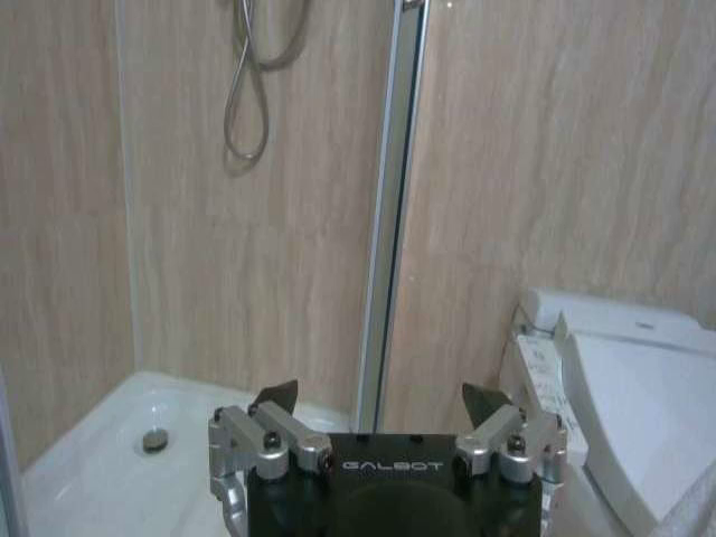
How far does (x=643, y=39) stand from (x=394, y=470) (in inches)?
48.65

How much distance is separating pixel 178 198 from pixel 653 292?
1.490m

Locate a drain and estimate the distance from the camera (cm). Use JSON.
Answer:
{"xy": [157, 442], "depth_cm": 110.9}

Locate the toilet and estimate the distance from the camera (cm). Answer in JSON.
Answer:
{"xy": [625, 382], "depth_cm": 76.5}

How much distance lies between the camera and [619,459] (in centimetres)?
65.7

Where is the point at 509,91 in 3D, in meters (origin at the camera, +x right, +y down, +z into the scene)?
(0.411, -0.380, 1.029)

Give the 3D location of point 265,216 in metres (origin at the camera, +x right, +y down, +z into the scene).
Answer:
(-0.306, -0.129, 1.145)

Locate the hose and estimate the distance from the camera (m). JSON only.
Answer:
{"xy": [241, 101], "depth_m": 1.078}

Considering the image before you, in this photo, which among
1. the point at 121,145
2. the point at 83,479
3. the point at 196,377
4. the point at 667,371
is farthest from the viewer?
the point at 196,377

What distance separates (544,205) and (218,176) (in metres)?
0.988

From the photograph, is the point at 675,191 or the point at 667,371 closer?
the point at 667,371

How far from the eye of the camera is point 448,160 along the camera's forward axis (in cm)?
107.8

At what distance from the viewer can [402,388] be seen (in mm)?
1240

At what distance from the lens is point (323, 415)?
4.093 ft

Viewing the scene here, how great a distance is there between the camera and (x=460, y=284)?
3.774 feet

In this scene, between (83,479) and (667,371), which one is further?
(83,479)

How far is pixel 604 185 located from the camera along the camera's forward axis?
1066 millimetres

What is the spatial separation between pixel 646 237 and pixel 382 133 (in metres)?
0.918

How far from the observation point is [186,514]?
37.82 inches

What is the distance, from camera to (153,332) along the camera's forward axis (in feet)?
4.105
